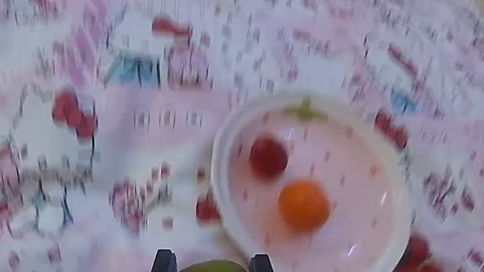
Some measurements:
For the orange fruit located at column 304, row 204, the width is 3.9 centimeters.
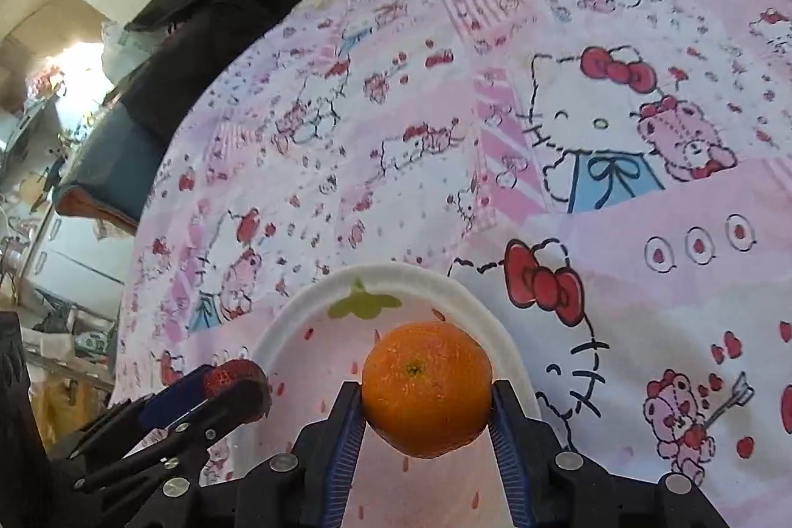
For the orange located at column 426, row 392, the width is 3.9 centimeters.
